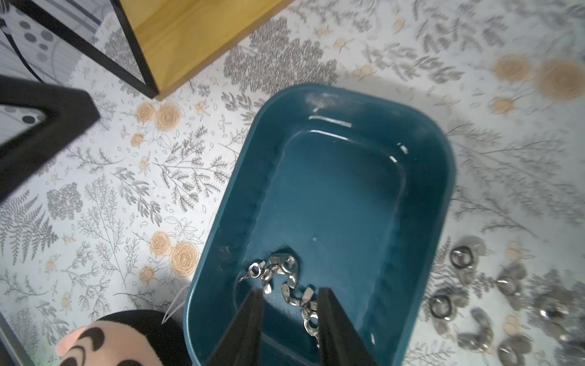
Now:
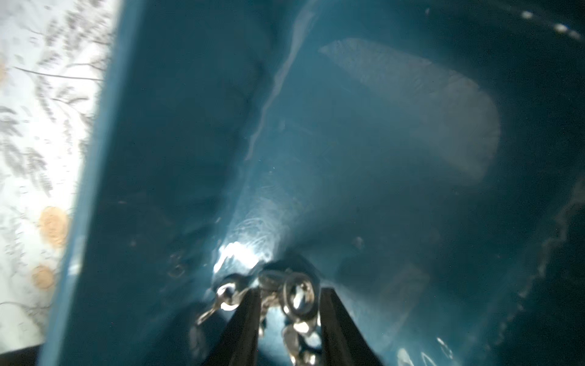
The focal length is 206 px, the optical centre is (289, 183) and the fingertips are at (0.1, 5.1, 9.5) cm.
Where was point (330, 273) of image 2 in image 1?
[302, 254]
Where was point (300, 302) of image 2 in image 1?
[291, 265]
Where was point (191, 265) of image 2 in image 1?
[235, 253]
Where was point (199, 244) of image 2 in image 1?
[240, 241]
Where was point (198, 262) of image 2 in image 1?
[239, 251]
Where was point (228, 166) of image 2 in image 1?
[256, 204]
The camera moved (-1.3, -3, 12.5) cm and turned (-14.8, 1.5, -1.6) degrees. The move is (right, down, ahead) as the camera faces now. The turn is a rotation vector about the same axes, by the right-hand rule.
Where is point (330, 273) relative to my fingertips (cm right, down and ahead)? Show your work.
Match in image 1: (302, 254)
Lens distortion: small
Corrected for the turn = (302, 254) rotated by (14.8, -1.5, 1.6) degrees = (295, 198)
Disparity in y = 198 - 273 = -75 px
Pixels from centre = 198 - 183 = 15 px
Depth = (focal length * move down - pixels from centre * move ahead) / disparity = (206 * (-3) - 15 * 12.5) / (-75) = (-618 - 187.5) / (-75) = -805.5 / (-75) = 10.7 cm
Right of the camera ≈ 2.1 cm
Down from the camera ≈ 4.4 cm
From the fingertips = (right, down, depth) - fingertips = (2.1, 4.4, 10.7) - (0.1, 5.1, 9.5) = (2.0, -0.7, 1.2) cm
Between the fingers? maybe
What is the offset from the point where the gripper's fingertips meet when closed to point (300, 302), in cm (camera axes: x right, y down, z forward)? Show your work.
Match in image 1: (291, 265)
Lens distortion: small
Corrected for the turn = (291, 265) rotated by (14.8, -1.5, 1.6) degrees = (284, 208)
Disparity in y = 208 - 302 = -94 px
Pixels from centre = 208 - 183 = 25 px
Depth = (focal length * move down - pixels from centre * move ahead) / disparity = (206 * (-3) - 25 * 12.5) / (-94) = (-618 - 312.5) / (-94) = -930.5 / (-94) = 9.9 cm
Right of the camera ≈ 0.5 cm
Down from the camera ≈ 5.3 cm
From the fingertips = (right, down, depth) - fingertips = (0.5, 5.3, 9.9) - (0.1, 5.1, 9.5) = (0.4, 0.2, 0.4) cm
Between the fingers? yes
